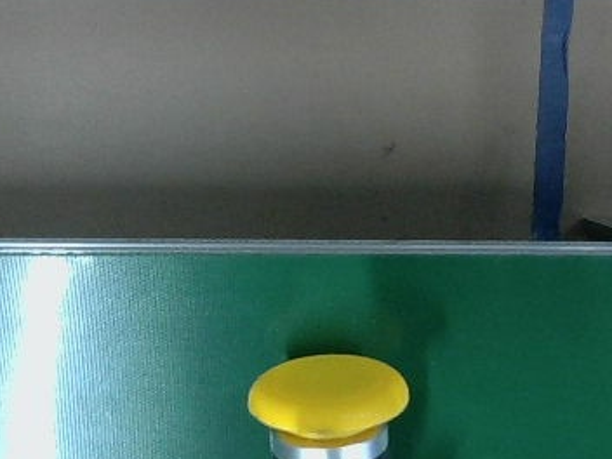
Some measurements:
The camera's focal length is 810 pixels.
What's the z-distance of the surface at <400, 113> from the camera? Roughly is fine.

0.28 m

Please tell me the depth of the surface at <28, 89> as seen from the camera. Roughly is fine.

0.28 m

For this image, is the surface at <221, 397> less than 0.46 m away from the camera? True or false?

True

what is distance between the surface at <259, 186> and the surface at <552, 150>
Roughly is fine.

0.10 m

